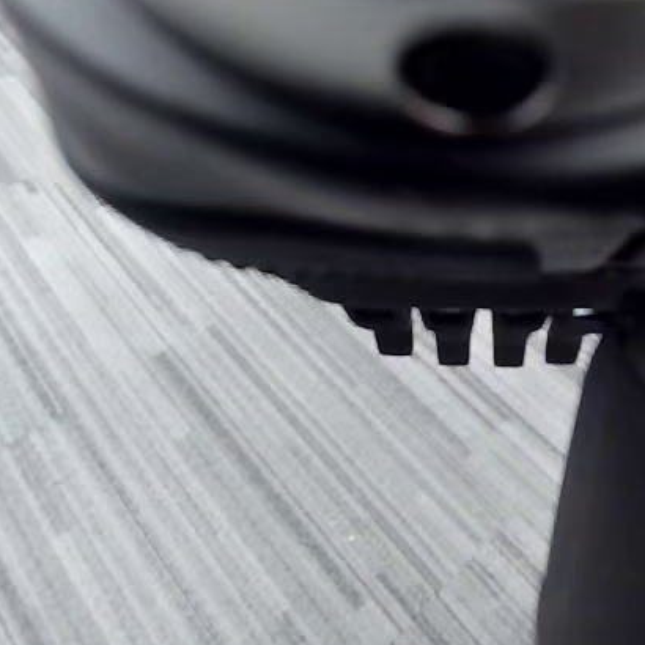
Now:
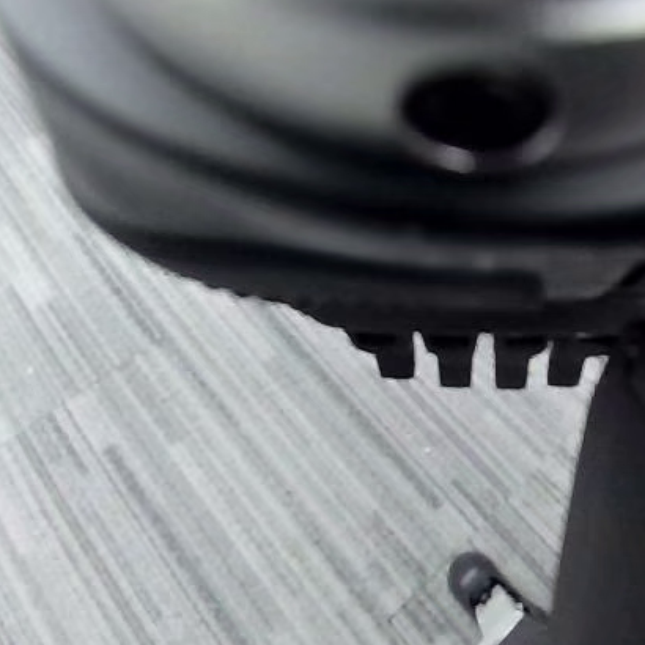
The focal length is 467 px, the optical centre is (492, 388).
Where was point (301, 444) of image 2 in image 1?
[207, 533]
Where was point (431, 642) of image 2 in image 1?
out of view
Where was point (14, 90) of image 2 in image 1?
out of view
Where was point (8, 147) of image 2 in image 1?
out of view
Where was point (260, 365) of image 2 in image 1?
[171, 444]
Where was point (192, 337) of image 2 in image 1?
[98, 413]
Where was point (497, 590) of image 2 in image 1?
out of view
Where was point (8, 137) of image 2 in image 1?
out of view
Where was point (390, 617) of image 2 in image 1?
out of view
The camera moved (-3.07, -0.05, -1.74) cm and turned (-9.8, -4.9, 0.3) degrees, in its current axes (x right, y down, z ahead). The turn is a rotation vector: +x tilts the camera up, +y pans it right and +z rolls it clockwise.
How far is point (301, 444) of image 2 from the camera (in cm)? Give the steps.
Same point in image 1: (207, 533)
Lens distortion: small
With the camera's turn undone = (207, 533) rotated by (9.8, 4.9, -0.3) degrees = (269, 446)
Shift in x = 269 − 301 = -32 px
Pixels from centre = 269 − 492 = -223 px
Depth = (focal length × move right − pixels from centre × move ahead) / shift = (467 × (-3.07) − (-223) × (-1.74)) / (-32) = (-1433.69 − 388.02) / (-32) = -1821.71 / (-32) = 56.9 cm
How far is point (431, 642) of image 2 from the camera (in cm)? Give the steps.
Same point in image 1: out of view, so can't triangulate
Estimated depth ≈ 52.3 cm
